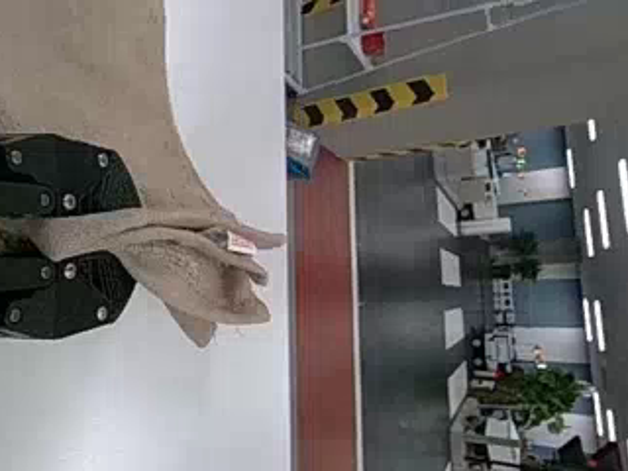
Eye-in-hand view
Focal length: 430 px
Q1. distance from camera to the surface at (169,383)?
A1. That's 1 foot.

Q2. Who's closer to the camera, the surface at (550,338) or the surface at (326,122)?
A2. Closer: the surface at (326,122)

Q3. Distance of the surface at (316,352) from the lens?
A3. Its depth is about 9 feet.

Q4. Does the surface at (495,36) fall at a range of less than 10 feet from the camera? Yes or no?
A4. Yes

